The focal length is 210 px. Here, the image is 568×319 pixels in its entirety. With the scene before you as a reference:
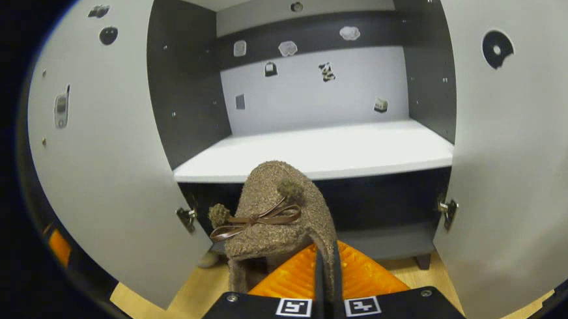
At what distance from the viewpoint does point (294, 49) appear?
1.522 feet

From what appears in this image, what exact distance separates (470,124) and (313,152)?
259mm

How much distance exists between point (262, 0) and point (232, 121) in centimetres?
41.4

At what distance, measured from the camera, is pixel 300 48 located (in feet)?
1.50

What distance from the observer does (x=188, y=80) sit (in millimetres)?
419

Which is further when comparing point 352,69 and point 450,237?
point 352,69

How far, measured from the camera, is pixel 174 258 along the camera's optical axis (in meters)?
0.32

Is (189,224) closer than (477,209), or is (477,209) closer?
(477,209)

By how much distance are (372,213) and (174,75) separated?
0.56m

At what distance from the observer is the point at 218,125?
546mm

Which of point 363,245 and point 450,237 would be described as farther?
point 363,245

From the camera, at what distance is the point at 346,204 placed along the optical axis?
49.5cm

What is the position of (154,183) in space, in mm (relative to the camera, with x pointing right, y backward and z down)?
(-234, -317, 52)

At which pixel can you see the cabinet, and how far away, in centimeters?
[310, 150], 37.7 centimeters

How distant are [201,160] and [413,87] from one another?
51.3 cm

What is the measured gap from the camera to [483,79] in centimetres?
12.3

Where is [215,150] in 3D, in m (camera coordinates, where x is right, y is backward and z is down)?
(-0.164, -0.481, -0.023)

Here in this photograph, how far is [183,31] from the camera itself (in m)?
0.36
